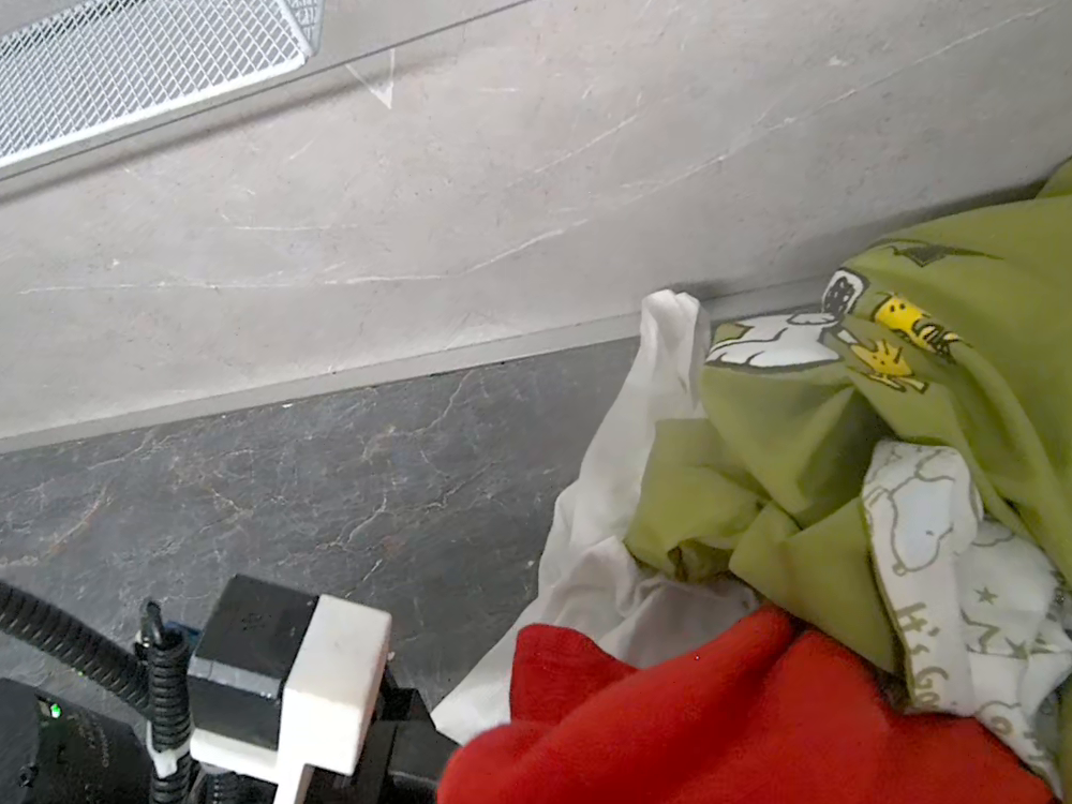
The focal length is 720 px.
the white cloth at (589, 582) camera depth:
420 mm
